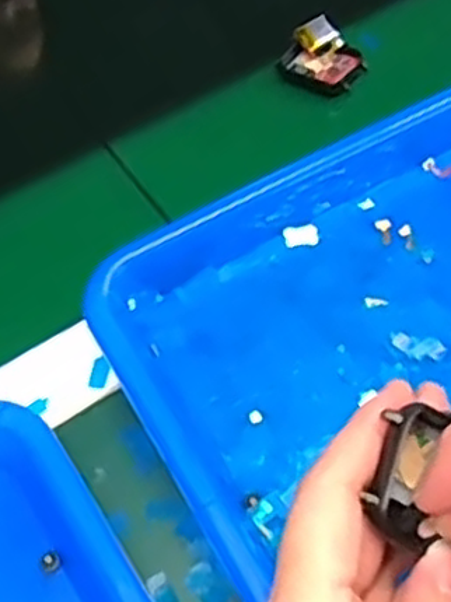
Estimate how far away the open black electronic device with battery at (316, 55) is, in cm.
51.9
